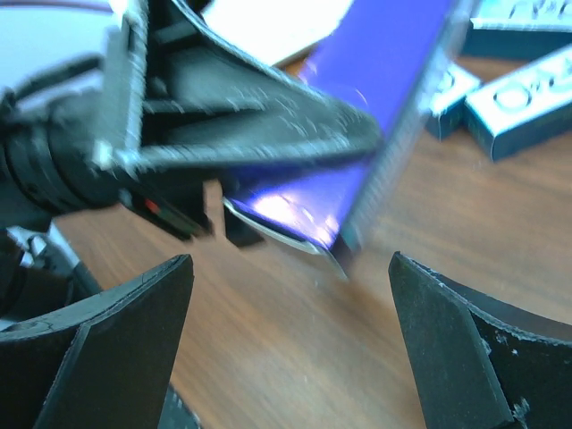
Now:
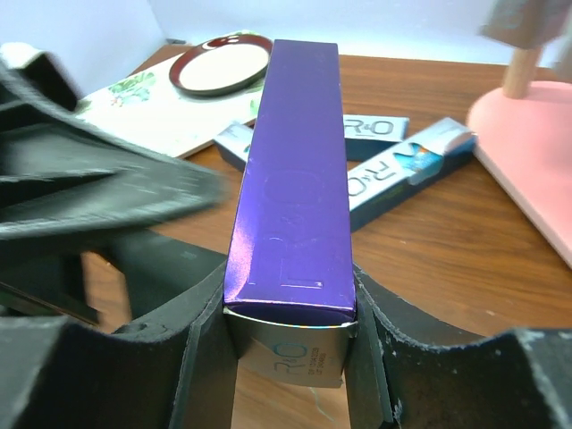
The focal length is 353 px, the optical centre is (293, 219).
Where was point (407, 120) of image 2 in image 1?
out of view
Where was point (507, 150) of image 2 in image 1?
out of view
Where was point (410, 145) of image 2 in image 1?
out of view
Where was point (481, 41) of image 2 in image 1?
out of view
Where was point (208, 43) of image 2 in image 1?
out of view
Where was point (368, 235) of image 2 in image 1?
[520, 168]
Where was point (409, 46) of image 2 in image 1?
out of view
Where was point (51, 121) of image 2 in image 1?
moved
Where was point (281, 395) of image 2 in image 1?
[374, 341]
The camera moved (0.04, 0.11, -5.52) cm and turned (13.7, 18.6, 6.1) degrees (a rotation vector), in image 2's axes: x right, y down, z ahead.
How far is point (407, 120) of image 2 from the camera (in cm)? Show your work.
In image 1: out of view, so can't triangulate
Estimated depth ~ 44.1 cm
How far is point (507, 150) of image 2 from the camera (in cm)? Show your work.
In image 1: out of view, so can't triangulate
Estimated depth ~ 39.6 cm
